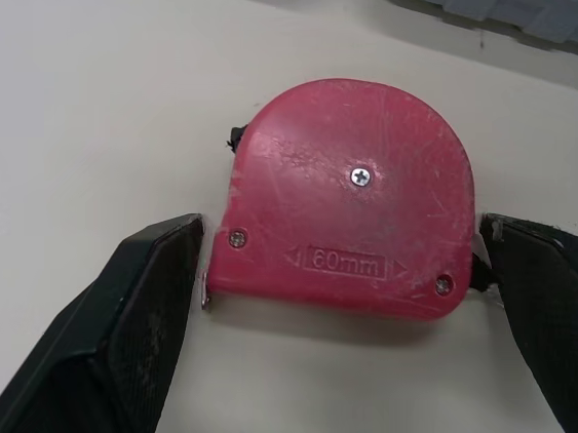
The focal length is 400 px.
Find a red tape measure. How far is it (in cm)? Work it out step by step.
Location: (353, 198)
Edge pixels: (230, 180), (474, 211)
Apparent span = √((474 − 230)² + (211 − 180)²) = 246 px
True span ≈ 5.3 cm
Distance from the camera = focal length × true span ÷ apparent span = 400 × 5.3 ÷ 246 = 8.6 cm
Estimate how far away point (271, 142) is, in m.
0.088
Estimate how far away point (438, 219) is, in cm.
8.4
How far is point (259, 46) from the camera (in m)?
0.119
